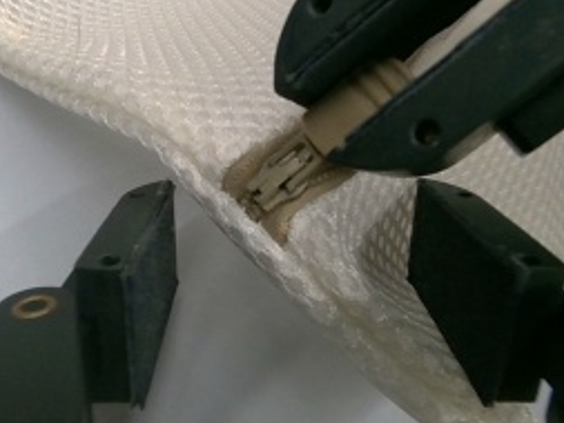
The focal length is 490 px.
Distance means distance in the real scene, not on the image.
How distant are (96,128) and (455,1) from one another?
0.092 meters

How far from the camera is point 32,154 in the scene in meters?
0.116

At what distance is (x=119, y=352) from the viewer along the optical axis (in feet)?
0.207

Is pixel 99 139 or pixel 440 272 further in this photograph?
pixel 99 139

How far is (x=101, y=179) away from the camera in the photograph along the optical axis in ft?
0.397

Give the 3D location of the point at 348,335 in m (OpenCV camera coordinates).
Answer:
(0.011, 0.021, 0.085)

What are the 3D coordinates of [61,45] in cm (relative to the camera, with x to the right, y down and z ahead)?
(-5.1, -3.8, 10.5)

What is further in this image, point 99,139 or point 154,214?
point 99,139

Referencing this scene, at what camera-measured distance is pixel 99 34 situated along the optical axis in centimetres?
11.4

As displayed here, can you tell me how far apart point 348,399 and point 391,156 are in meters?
0.081

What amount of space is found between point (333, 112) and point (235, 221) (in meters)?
0.024

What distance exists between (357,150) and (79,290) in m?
0.040

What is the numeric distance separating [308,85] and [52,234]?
0.075 metres

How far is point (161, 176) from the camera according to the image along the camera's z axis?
0.393 feet

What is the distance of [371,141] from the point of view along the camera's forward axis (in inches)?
2.47

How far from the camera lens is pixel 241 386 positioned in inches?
4.42

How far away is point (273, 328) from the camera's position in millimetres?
122

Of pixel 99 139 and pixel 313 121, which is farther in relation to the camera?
pixel 99 139

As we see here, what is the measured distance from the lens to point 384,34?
0.066 meters

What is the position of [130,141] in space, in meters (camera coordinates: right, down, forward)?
(-0.039, -0.018, 0.122)

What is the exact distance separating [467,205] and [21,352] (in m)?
0.072
